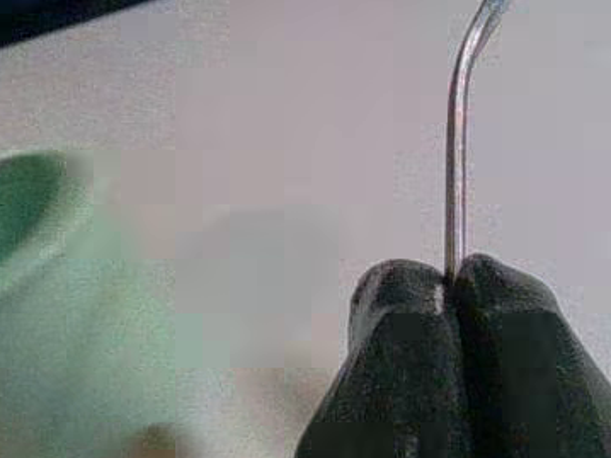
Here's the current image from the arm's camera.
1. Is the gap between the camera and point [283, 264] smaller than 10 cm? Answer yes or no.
No
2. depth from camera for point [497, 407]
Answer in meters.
Around 0.065 m
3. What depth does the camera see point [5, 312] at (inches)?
Around 7.3 in
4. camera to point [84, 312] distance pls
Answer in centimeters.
Around 19.6 cm
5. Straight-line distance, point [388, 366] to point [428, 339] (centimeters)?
Around 0.6 cm
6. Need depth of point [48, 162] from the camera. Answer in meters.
Around 0.227 m
